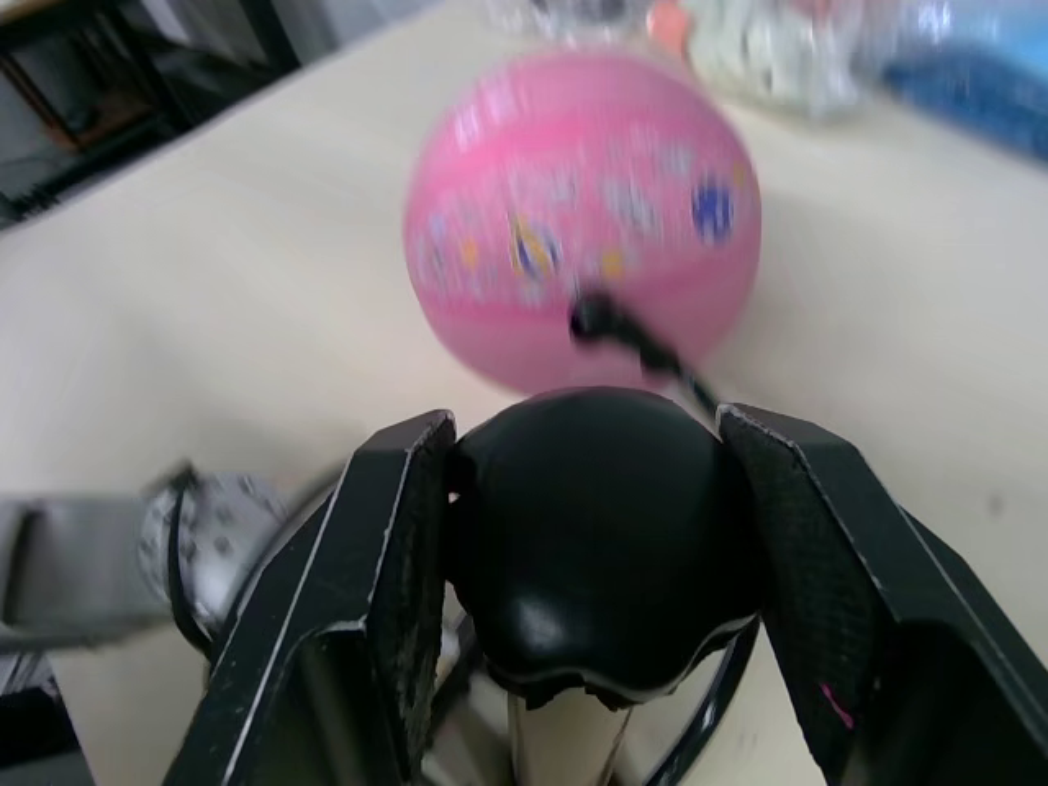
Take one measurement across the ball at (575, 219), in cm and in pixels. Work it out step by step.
True size: about 17.3 cm
Endpoints: (405, 230), (760, 209)
Apparent size = sqrt((760 - 405)^2 + (230 - 209)^2) = 356 px
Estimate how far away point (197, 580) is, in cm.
24.7
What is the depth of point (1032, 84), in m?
0.42
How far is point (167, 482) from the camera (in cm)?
27.1
